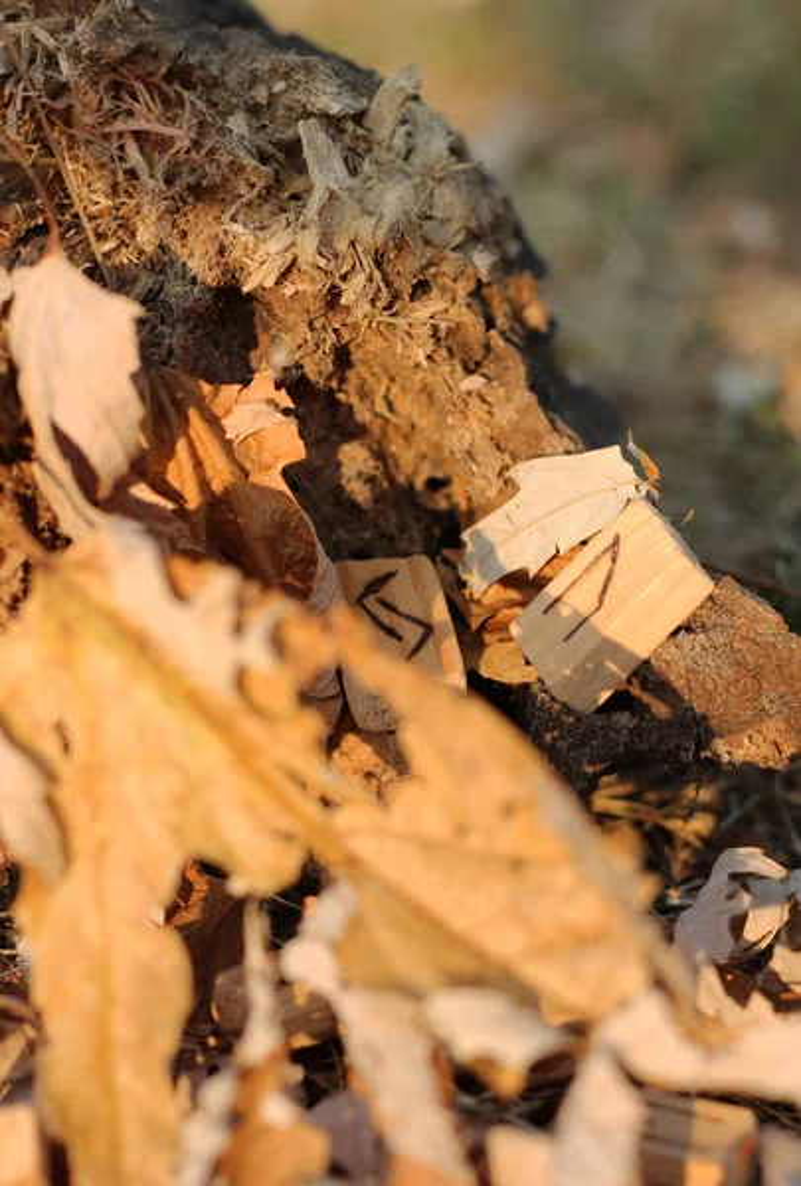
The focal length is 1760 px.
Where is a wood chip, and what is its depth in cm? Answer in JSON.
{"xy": [612, 607], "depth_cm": 25.6}
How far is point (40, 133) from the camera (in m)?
0.276
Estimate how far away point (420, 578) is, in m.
0.269
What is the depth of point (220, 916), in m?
0.246
